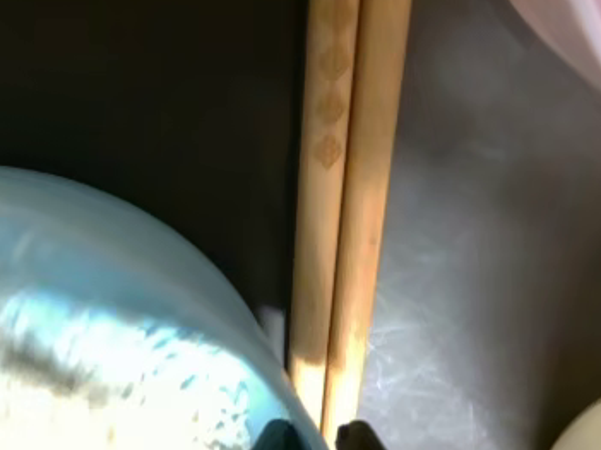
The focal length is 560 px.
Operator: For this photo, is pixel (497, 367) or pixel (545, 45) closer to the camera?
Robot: pixel (545, 45)
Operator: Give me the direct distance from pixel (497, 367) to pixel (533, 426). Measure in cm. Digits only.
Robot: 2.2
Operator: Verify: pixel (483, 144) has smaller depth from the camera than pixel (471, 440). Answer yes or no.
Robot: Yes
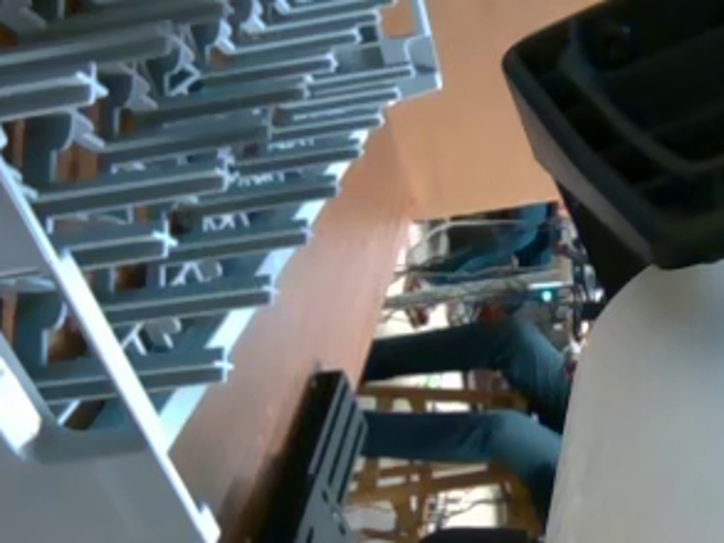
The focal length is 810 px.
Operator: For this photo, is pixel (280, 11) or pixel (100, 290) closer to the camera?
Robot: pixel (100, 290)
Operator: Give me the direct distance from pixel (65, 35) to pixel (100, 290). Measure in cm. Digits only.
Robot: 10.6
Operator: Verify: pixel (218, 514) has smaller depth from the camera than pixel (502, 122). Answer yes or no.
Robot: Yes
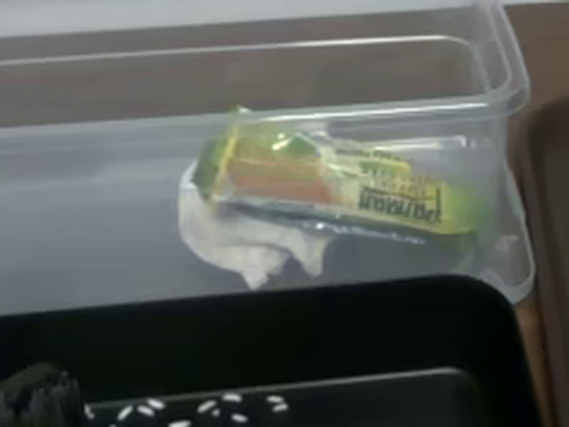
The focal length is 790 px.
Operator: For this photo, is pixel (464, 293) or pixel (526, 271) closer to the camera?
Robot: pixel (464, 293)
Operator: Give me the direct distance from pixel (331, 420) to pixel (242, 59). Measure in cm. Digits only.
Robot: 20.8
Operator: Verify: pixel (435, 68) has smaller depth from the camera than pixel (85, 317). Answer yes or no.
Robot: No
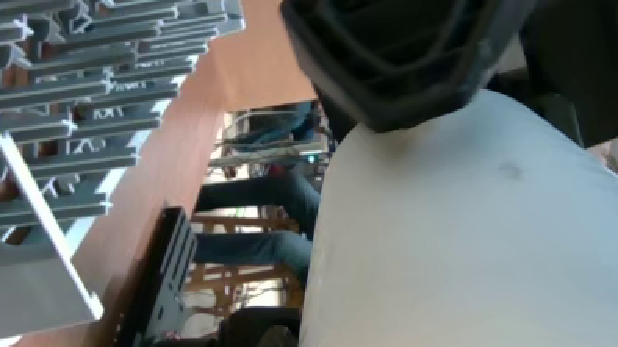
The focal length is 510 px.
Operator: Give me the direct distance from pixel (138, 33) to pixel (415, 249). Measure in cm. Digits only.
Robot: 38.5
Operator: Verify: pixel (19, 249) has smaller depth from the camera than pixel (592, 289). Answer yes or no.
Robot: No
